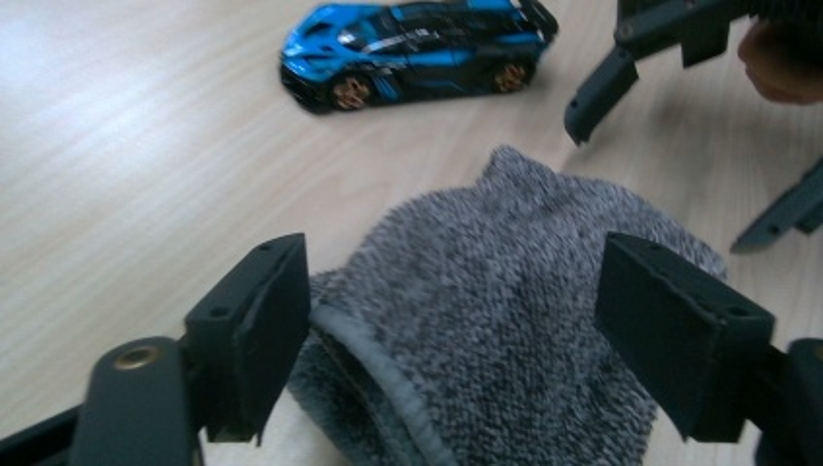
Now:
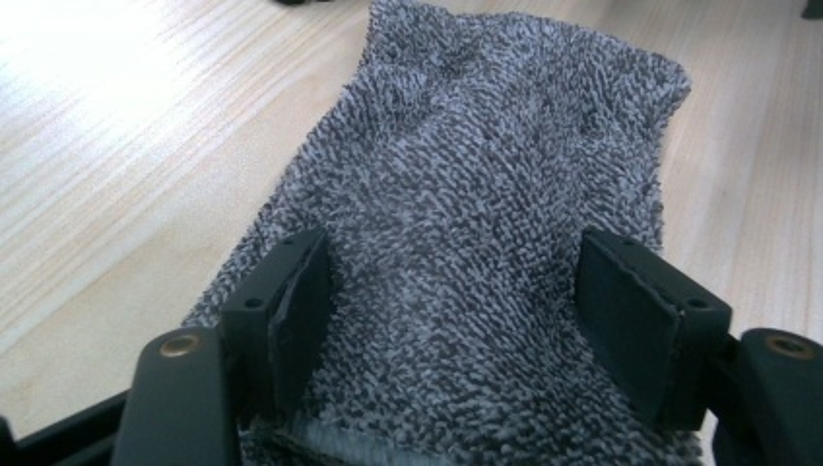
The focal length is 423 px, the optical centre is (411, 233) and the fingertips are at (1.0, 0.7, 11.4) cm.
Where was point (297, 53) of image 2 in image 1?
[324, 155]
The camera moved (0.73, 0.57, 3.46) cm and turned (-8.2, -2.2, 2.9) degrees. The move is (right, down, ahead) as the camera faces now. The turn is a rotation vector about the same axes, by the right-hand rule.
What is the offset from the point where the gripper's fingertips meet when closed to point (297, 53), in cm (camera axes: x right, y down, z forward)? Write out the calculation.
In image 1: (324, 155)
Lens distortion: small
Corrected for the turn = (324, 155) rotated by (8.2, 2.2, -2.9) degrees = (332, 95)
Disparity in y = 95 − 53 = 42 px
Pixels from centre = 95 − 233 = -138 px
Depth = (focal length × move down − pixels from centre × move ahead) / disparity = (423 × 0.57 − (-138) × 3.46) / 42 = (241.11 − (-477.48)) / 42 = 718.59 / 42 = 17.1 cm
Right of the camera = (x − centre x) × depth / focal length = (297 − 411) × 17.1 / 423 = -4.6 cm
Down from the camera = (y − centre y) × depth / focal length = (53 − 233) × 17.1 / 423 = -7.3 cm
Offset = (right, down, depth) − fingertips = (-4.6, -7.3, 17.1) − (1.0, 0.7, 11.4) = (-5.6, -8.0, 5.7) cm
Between the fingers? no
